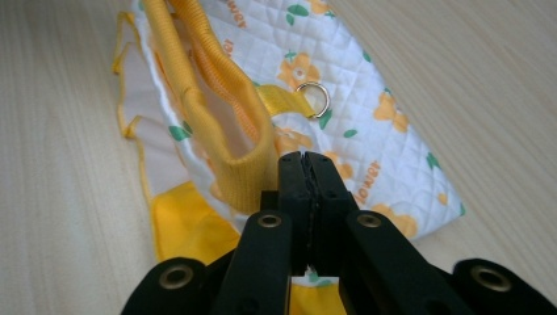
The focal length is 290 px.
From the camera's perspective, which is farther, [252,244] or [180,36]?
[180,36]

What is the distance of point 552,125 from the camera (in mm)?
233

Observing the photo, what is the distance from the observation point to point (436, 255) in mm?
178

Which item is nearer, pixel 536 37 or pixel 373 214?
pixel 373 214

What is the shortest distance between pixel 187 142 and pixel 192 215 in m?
0.07

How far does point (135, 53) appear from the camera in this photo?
202mm

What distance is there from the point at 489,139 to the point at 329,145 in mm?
138

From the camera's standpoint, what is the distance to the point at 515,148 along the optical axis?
0.22 m

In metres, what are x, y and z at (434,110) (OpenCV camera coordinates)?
(0.123, -0.036, 0.224)

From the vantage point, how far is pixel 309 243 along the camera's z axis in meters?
0.08

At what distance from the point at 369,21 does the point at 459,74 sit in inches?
3.52

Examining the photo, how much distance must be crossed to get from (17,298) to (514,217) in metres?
0.30

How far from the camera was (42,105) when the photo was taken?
18.5 centimetres

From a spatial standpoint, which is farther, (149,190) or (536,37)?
(536,37)

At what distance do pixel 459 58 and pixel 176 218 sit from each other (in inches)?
10.42

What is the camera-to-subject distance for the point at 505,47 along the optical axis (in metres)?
0.26

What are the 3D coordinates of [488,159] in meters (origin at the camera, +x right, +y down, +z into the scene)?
(0.157, 0.002, 0.211)

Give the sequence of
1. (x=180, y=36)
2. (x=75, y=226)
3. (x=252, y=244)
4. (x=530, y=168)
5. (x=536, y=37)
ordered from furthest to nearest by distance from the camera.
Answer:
(x=536, y=37) → (x=530, y=168) → (x=75, y=226) → (x=180, y=36) → (x=252, y=244)

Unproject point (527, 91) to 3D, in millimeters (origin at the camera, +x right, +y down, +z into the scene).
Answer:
(215, -57, 245)

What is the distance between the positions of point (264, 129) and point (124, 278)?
0.12m

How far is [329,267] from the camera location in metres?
0.08

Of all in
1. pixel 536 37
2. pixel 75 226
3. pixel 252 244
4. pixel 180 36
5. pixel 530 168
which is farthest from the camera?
pixel 536 37

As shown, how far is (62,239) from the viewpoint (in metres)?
0.16
